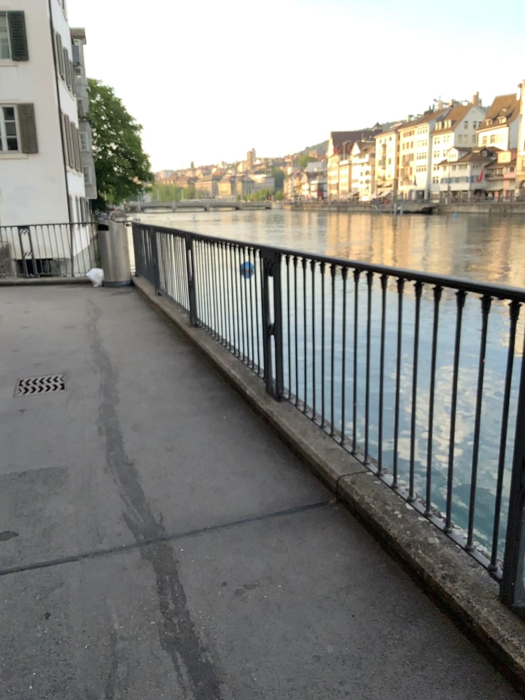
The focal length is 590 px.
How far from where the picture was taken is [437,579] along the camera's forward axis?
2.05 meters

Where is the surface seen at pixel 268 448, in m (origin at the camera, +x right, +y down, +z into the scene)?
(0.03, 0.59, 3.46)

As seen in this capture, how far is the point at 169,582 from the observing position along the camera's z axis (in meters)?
2.26

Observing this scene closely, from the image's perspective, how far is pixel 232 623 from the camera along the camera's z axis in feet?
6.68

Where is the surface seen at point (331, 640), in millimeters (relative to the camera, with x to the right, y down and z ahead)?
(223, 967, 1949)

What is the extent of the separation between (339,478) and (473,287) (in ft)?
4.16

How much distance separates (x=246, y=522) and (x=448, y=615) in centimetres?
96

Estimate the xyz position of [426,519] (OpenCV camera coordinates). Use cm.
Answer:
(65, 68, 233)

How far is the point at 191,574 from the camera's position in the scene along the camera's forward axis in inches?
90.7

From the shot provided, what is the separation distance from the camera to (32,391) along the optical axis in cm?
472

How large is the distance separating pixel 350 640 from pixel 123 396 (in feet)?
9.65

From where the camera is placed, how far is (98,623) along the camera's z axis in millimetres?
2053

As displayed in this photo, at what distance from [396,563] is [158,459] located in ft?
5.00

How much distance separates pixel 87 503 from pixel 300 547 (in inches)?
43.1

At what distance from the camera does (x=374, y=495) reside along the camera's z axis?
2592 mm

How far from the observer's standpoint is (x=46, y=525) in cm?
269

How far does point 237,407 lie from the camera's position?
4172mm
